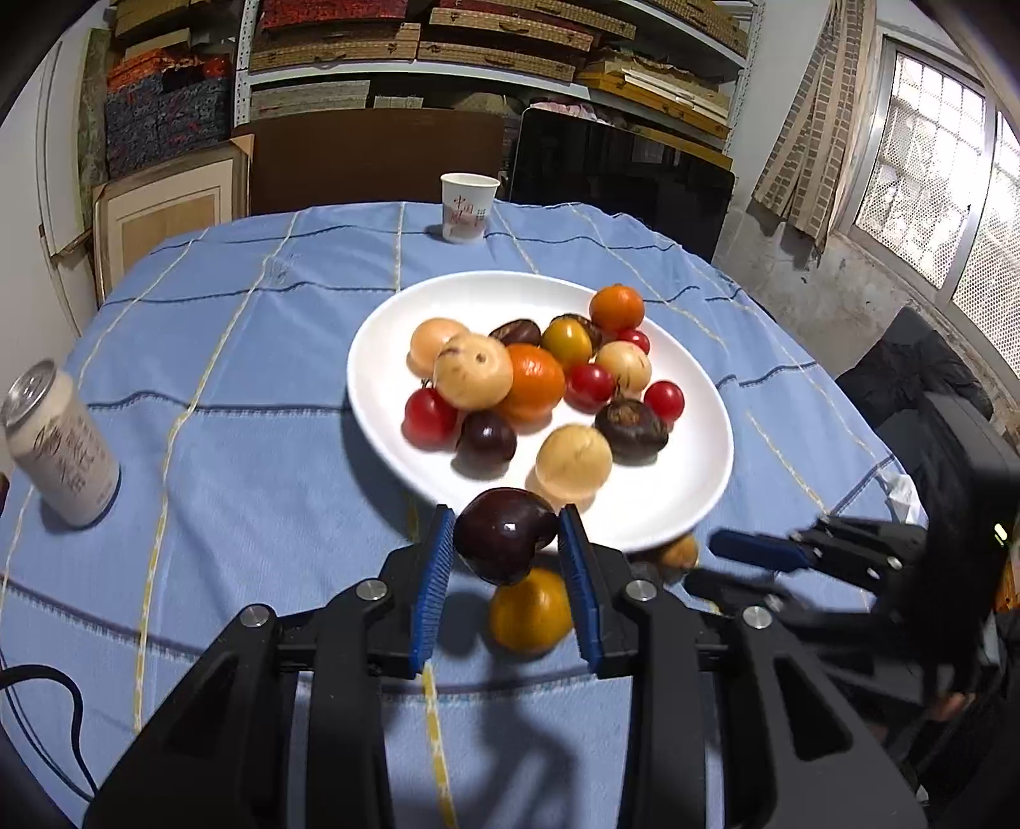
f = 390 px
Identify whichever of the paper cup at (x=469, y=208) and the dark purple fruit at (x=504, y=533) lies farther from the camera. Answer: the paper cup
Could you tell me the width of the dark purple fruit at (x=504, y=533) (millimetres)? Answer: approximately 26 millimetres
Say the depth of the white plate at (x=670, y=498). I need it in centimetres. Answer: approximately 21.7 centimetres
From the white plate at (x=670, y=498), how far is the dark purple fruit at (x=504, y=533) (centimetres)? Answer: approximately 14.6 centimetres
